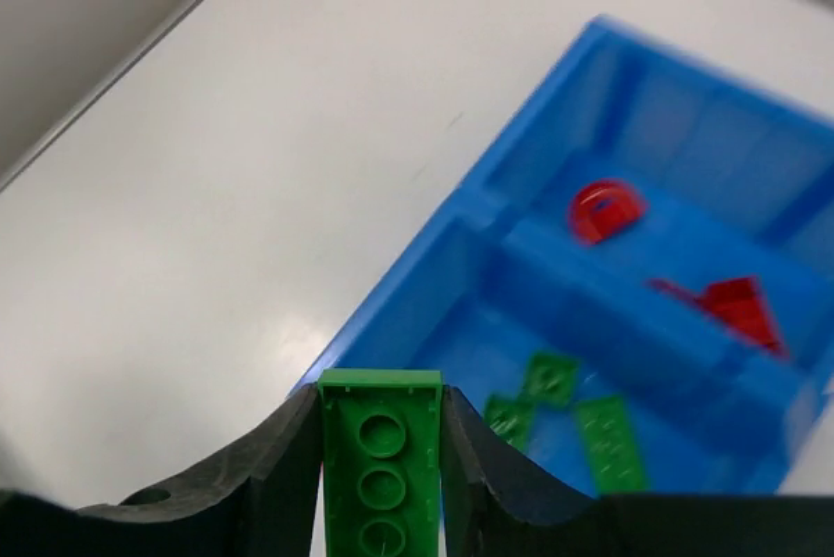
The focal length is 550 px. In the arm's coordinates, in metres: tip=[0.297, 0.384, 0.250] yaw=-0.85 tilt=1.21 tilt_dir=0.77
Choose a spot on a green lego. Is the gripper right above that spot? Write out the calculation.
Green lego: pixel (382, 481)
Going straight down, the gripper lands at: (380, 399)
Offset right in the image ≈ 0.000 m
Offset up in the image ≈ -0.021 m
Image right, in the arm's axes = (cos(yaw), sin(yaw)) = (cos(-0.85), sin(-0.85)) = (0.660, -0.751)
Image up, in the arm's axes = (-sin(yaw), cos(yaw)) = (0.751, 0.660)
Move = offset right × image right + offset up × image up = 0.000 × (0.660, -0.751) + (-0.021) × (0.751, 0.660) = (-0.016, -0.014) m
New position = tip + move = (0.297, 0.384) + (-0.016, -0.014) = (0.281, 0.370) m
Distance to move = √((-0.016)² + (-0.014)²) = 0.021 m
Lined up (within 0.02 m)? 0.021 ≥ 0.02, so no
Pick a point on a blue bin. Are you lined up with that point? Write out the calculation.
Blue bin: pixel (403, 299)
Going straight down, the gripper lands at: (380, 399)
Offset right in the image ≈ -0.014 m (as if seen from straight overhead; perspective puts the point's pixel right of the landing spot)
Offset up in the image ≈ 0.088 m
Image right, in the arm's axes = (cos(yaw), sin(yaw)) = (cos(-0.85), sin(-0.85)) = (0.660, -0.751)
Image up, in the arm's axes = (-sin(yaw), cos(yaw)) = (0.751, 0.660)
Move = offset right × image right + offset up × image up = -0.014 × (0.660, -0.751) + 0.088 × (0.751, 0.660) = (0.057, 0.069) m
New position = tip + move = (0.297, 0.384) + (0.057, 0.069) = (0.354, 0.453) m
Distance to move = √(0.057² + 0.069²) = 0.089 m
Lined up (within 0.02 m)? 0.089 ≥ 0.02, so no
